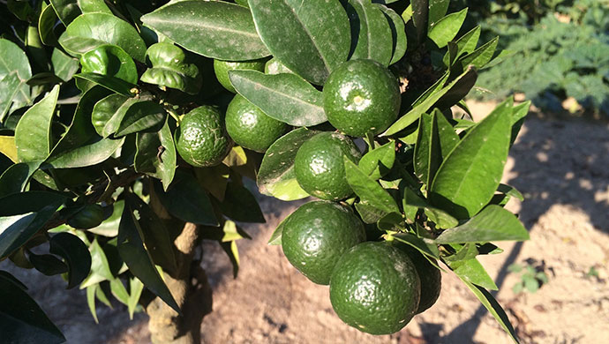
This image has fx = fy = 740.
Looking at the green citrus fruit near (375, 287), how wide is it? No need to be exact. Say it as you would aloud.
six centimetres
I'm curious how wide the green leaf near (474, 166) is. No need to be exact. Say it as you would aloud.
three centimetres
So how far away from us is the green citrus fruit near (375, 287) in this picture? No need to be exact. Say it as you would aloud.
forty-seven centimetres
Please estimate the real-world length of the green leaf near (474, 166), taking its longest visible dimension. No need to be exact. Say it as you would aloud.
eight centimetres
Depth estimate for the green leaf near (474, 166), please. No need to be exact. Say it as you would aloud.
forty-five centimetres
